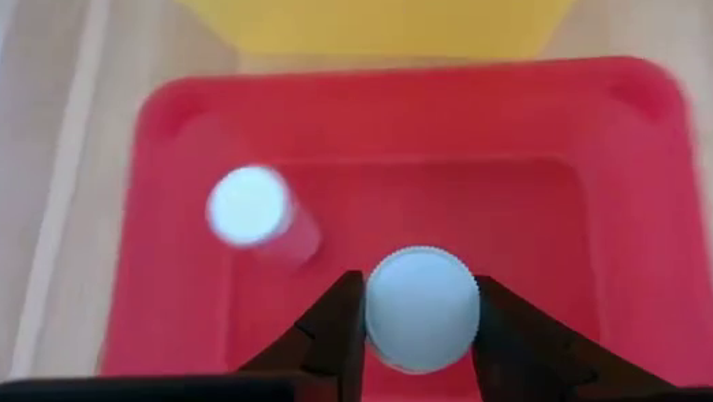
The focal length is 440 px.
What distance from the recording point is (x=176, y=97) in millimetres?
165

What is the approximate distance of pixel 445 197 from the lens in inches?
8.05

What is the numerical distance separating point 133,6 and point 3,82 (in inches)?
3.27

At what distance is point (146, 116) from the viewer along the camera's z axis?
0.163 m

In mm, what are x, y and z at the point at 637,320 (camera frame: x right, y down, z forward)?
(111, 47, 166)

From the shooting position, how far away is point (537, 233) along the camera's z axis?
0.194 meters

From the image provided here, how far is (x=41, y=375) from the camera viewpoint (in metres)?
0.209

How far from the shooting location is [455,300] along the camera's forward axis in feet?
0.308

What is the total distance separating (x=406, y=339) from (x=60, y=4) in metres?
0.292

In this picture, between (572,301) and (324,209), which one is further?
(324,209)

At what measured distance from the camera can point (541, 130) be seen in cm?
18.3

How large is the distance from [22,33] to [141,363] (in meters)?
0.225

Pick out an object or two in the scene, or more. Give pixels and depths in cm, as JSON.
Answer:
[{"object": "white-capped bottle", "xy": [421, 306], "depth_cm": 9.4}, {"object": "red bin", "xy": [627, 216], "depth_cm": 16.8}]

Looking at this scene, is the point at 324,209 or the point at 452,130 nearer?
the point at 452,130

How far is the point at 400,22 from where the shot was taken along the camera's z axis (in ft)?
0.644

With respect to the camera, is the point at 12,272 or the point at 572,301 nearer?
the point at 572,301

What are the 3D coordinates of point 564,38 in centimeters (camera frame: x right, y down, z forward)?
(10.5, -8.2, 21.9)

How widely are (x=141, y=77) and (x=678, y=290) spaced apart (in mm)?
265
